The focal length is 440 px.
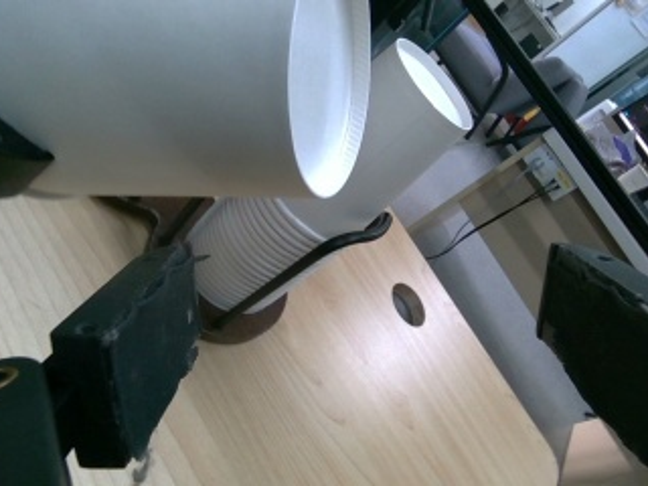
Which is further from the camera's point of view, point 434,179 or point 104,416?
point 434,179

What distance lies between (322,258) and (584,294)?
167 mm

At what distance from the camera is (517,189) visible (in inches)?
56.30

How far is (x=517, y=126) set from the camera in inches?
139.37

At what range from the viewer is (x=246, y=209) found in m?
0.245

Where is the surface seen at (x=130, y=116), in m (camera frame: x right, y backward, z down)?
(-0.038, -0.086, -0.025)

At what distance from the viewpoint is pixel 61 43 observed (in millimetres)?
81

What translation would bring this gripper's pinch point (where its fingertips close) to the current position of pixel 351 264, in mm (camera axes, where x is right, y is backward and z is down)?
(16, -315, 14)

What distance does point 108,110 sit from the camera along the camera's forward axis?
86 millimetres

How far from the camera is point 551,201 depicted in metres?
1.387

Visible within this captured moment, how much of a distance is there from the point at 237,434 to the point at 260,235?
12.4cm

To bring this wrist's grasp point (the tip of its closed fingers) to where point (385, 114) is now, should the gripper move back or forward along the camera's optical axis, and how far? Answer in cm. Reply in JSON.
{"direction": "forward", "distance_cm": 8.1}

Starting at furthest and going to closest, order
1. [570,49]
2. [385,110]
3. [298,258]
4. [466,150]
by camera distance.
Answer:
[570,49], [466,150], [298,258], [385,110]

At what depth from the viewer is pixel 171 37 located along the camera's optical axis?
77 mm

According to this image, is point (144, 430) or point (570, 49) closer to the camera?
point (144, 430)

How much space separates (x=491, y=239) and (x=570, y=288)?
60.26 inches

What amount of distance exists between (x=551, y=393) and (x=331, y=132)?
7.720ft

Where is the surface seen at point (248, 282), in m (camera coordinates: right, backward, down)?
(-0.045, -0.265, 0.024)

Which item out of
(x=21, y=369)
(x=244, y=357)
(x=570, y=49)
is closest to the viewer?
(x=21, y=369)

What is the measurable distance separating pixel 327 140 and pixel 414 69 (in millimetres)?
106

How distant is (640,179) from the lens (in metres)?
1.300

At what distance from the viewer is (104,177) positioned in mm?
104

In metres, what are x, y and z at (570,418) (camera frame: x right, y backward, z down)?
(1.180, -2.072, 0.840)

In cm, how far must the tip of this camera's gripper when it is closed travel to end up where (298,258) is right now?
13.6

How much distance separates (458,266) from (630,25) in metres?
3.415

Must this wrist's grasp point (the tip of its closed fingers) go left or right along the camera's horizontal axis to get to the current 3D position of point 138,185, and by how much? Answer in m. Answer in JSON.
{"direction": "left", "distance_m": 0.055}

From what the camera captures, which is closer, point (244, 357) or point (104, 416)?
point (104, 416)
